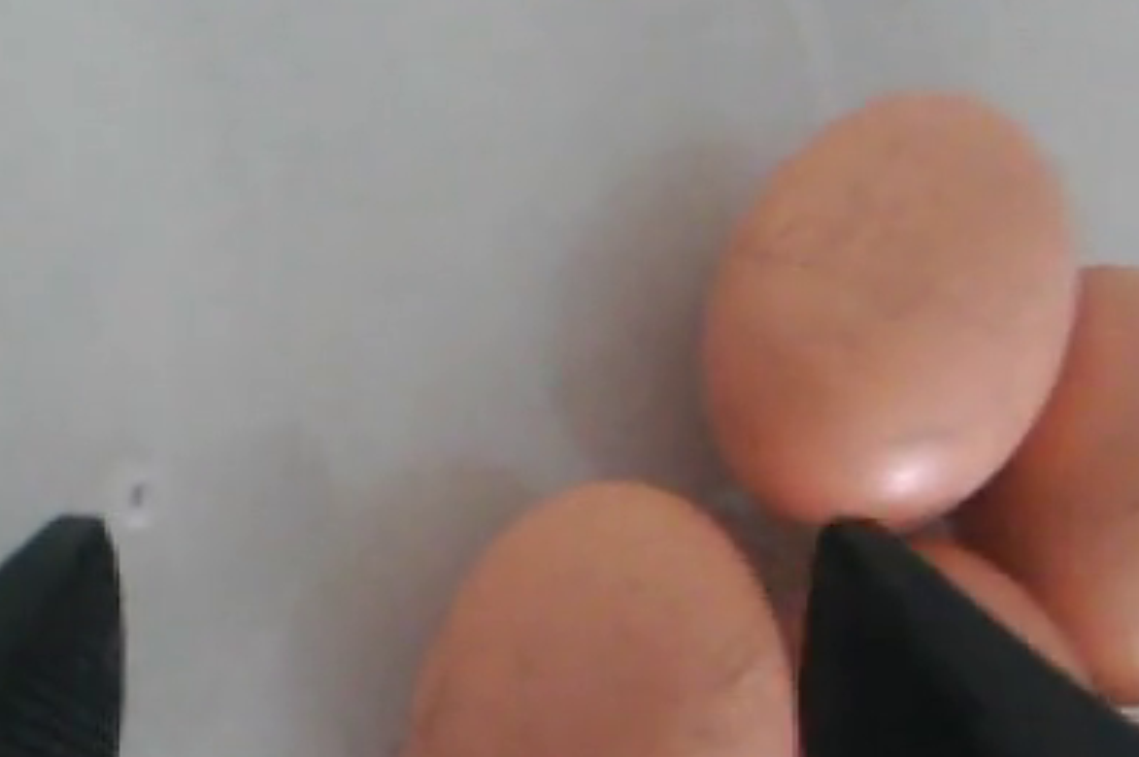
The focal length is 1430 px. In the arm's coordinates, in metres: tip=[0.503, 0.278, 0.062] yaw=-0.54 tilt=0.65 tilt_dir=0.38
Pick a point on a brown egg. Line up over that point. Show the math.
Brown egg: at (889, 310)
Where the gripper would land: (258, 554)
Gap right in the image ≈ 0.059 m
Gap up in the image ≈ 0.030 m
Image right, in the arm's axes = (cos(yaw), sin(yaw)) = (cos(-0.54), sin(-0.54)) = (0.858, -0.514)
Image up, in the arm's axes = (-sin(yaw), cos(yaw)) = (0.514, 0.858)
Move = gap right × image right + gap up × image up = 0.059 × (0.858, -0.514) + 0.030 × (0.514, 0.858) = (0.066, -0.005) m
Goal = tip + move = (0.503, 0.278) + (0.066, -0.005) = (0.569, 0.273) m
Distance to move = √(0.066² + (-0.005)²) = 0.066 m
Lined up before the move (within 0.02 m)? 0.066 ≥ 0.02, so no
